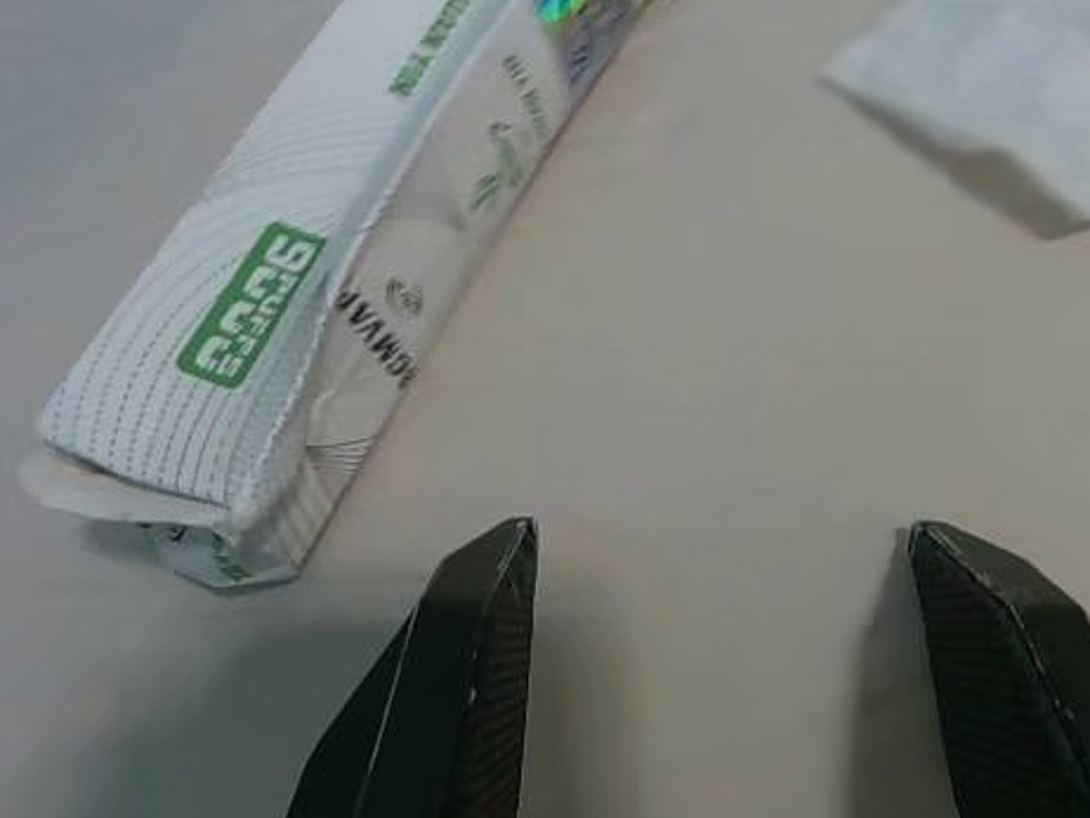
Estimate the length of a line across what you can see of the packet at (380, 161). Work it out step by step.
Actual size ~ 3.7 cm
Opposite edges: (279, 88), (491, 241)
Apparent size = sqrt((491 - 279)**2 + (241 - 88)**2) = 261 px
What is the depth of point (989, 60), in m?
0.15
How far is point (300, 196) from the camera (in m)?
0.13
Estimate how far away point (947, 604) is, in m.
0.10
